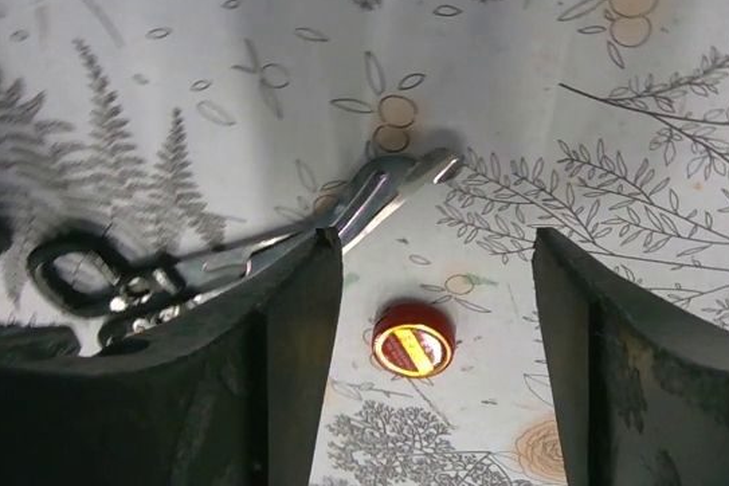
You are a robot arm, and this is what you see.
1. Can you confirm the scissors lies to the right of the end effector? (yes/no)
No
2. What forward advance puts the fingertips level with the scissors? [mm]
About 8 millimetres
